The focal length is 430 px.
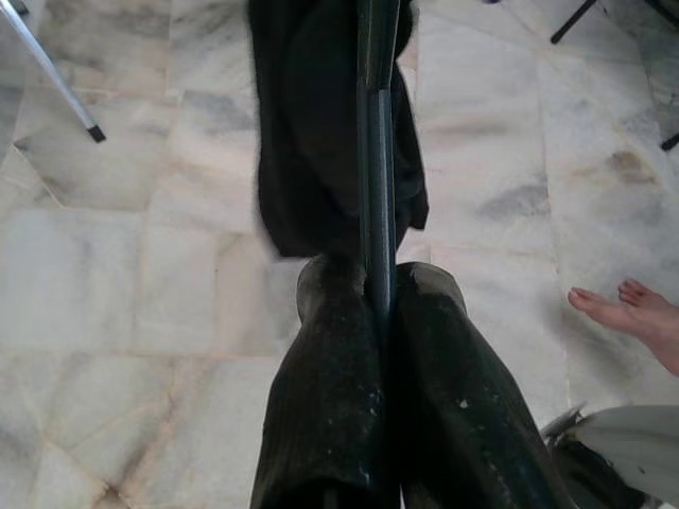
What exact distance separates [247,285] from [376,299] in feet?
2.522

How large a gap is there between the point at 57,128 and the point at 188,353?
57.6 cm

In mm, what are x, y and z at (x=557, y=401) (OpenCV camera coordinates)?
(403, 275, 800)

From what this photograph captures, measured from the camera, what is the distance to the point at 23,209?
842mm

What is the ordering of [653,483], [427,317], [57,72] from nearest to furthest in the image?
[427,317]
[653,483]
[57,72]

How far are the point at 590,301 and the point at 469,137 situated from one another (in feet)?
1.516

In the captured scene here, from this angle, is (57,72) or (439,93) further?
(439,93)

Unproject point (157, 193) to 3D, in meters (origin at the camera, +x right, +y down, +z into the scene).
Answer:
(-0.376, -0.125, 0.876)

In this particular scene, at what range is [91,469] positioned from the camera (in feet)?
2.248

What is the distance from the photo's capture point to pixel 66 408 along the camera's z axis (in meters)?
0.714

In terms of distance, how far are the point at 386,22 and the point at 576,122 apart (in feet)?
3.839

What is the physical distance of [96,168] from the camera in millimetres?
887

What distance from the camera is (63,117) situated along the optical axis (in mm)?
925

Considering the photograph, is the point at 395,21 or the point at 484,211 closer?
the point at 395,21

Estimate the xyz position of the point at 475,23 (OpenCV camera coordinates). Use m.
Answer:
(0.366, -0.631, 1.169)

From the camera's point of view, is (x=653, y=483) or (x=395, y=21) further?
(x=653, y=483)

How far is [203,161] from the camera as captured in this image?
2.996ft

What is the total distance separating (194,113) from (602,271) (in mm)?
950

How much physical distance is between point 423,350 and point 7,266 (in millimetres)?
972

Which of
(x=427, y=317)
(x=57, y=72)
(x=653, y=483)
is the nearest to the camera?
(x=427, y=317)

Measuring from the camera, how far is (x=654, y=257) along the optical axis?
3.068ft

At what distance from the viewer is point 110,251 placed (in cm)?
82.4

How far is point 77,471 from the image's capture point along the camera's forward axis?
683 mm
